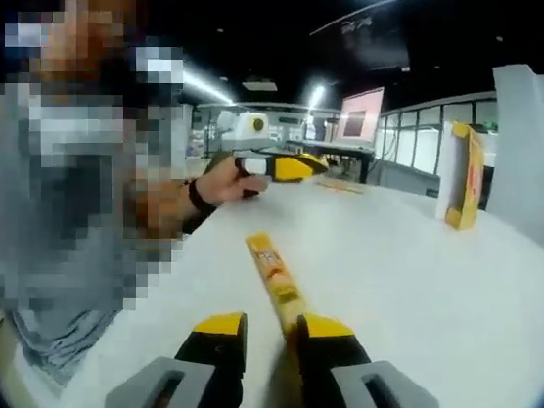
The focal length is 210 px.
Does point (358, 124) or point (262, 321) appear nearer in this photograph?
point (262, 321)

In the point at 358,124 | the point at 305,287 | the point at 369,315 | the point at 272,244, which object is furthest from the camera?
the point at 358,124

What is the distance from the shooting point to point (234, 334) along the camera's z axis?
0.08 meters

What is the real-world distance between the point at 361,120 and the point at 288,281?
0.80 meters

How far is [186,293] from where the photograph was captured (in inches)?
5.55

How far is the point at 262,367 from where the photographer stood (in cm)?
8.7

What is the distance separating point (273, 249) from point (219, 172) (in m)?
0.20

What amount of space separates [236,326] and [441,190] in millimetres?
515

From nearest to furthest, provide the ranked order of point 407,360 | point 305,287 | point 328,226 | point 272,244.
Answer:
point 407,360, point 305,287, point 272,244, point 328,226

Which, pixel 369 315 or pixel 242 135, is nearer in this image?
pixel 369 315

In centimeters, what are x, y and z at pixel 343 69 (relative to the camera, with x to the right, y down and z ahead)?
(30.8, -58.8, 71.8)

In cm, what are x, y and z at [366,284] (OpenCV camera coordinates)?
(8.7, 7.3, 16.5)

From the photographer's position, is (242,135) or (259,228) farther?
(242,135)

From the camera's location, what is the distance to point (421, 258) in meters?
0.21

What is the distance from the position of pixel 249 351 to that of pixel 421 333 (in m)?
0.13

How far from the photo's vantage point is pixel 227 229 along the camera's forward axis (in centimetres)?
26.1

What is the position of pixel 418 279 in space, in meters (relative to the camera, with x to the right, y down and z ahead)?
(0.156, 0.078, 0.168)

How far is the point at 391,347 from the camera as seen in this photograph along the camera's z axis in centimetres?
9.5

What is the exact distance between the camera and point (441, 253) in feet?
0.72

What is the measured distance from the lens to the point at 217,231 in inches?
9.98

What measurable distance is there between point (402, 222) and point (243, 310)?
1.125 ft

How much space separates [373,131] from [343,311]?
2.345 ft

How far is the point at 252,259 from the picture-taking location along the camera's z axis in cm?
19.8
